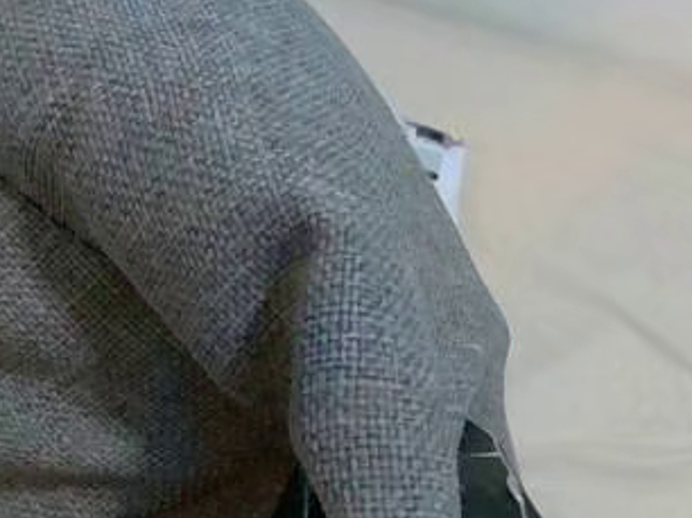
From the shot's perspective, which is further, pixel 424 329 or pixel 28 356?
pixel 28 356

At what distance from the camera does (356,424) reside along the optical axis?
0.232ft

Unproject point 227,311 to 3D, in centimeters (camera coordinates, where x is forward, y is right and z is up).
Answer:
(8.8, -1.1, -0.5)

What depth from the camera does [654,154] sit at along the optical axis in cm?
86.4

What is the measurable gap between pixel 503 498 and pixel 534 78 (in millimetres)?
866

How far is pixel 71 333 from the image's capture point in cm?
11.0

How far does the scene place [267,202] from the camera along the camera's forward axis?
3.34 inches

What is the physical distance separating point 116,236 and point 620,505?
511 mm

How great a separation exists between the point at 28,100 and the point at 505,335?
0.237 feet

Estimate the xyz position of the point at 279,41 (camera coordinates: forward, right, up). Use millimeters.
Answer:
(106, -8, 25)

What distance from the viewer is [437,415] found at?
0.074 meters

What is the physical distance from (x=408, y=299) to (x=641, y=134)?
33.80 inches

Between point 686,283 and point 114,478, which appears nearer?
point 114,478

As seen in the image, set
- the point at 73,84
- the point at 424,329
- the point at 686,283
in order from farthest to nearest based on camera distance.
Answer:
the point at 686,283
the point at 73,84
the point at 424,329

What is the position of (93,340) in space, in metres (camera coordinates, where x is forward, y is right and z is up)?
(0.110, -0.030, -0.010)

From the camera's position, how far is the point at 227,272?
0.285ft

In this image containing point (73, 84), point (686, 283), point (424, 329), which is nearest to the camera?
point (424, 329)

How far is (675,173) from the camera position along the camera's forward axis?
0.852m

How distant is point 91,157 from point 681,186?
81.7cm

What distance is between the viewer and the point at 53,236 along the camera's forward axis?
0.108 m

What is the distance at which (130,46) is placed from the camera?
0.099 meters

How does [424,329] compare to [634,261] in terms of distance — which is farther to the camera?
[634,261]
